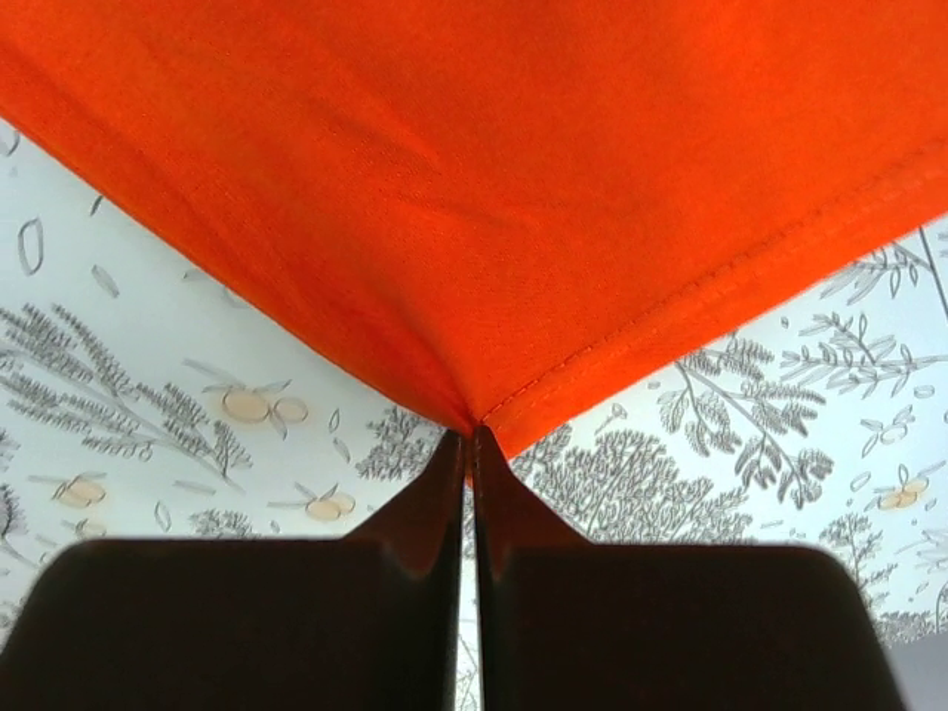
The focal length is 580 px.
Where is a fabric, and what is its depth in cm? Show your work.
Location: (505, 206)
Endpoints: (150, 227), (911, 227)
Size in the image = 911 - 150 = 761 px
Physical size ≈ 15.7 cm
Distance = focal length * physical size / size in the image = 580 * 15.7 / 761 = 12.0 cm
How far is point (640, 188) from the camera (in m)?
0.12
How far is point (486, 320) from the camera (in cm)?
13.3
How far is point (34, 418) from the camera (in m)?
0.14
